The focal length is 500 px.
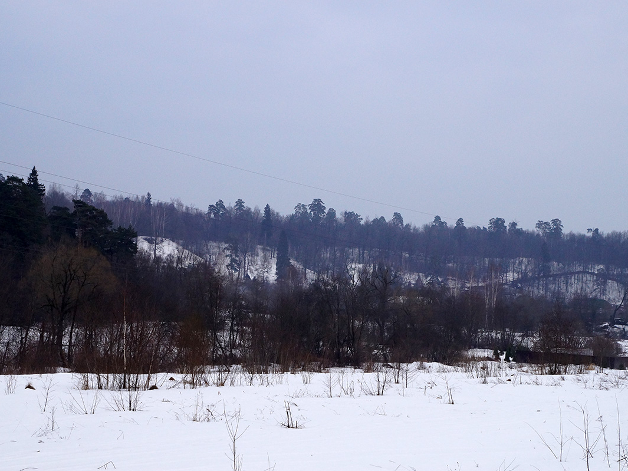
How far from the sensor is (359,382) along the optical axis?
52.9 ft

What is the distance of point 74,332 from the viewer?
32678mm

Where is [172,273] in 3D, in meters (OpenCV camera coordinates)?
(-15.64, 4.18, 55.62)

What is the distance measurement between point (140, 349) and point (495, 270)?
231 feet

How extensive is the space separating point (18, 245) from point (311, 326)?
25500 mm

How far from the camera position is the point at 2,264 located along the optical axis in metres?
37.1

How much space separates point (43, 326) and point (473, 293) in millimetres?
51583

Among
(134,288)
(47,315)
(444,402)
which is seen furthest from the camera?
(47,315)

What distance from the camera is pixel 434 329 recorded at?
5015 cm

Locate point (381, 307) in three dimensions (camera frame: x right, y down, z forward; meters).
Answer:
(6.32, 6.70, 46.68)

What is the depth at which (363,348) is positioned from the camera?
41478 millimetres

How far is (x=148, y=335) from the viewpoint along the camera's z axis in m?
14.8

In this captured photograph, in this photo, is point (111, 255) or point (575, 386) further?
point (111, 255)

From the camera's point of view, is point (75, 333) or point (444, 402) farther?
point (75, 333)

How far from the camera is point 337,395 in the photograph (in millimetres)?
13410

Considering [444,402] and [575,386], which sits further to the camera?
[575,386]

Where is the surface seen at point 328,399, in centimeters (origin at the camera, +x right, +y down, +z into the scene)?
(35, 403, 1233)

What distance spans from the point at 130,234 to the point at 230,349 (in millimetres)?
20838

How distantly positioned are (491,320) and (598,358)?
3582 centimetres

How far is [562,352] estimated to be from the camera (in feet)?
76.8

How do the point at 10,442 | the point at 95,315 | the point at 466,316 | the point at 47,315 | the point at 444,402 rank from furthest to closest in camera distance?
the point at 466,316, the point at 47,315, the point at 95,315, the point at 444,402, the point at 10,442

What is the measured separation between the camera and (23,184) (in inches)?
1697

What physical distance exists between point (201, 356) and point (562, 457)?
1351 cm
